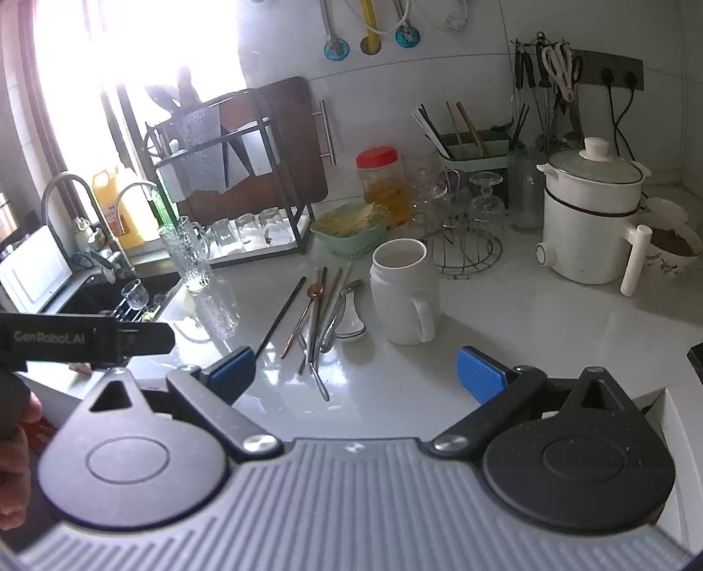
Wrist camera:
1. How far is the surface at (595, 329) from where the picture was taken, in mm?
363 mm.
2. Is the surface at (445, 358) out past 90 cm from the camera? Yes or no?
No.
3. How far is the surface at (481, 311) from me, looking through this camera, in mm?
455 mm.
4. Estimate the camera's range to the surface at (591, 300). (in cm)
40.7 cm.
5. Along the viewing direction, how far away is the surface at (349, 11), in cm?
54.0 cm.
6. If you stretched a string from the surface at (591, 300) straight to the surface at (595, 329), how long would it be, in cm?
6.5 cm.
